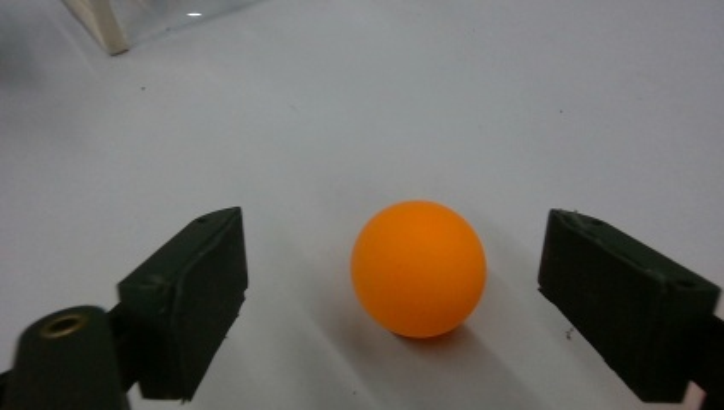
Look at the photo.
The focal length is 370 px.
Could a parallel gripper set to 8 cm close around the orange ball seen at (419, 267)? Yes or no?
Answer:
yes
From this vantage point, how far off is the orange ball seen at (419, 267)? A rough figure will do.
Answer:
around 10 cm
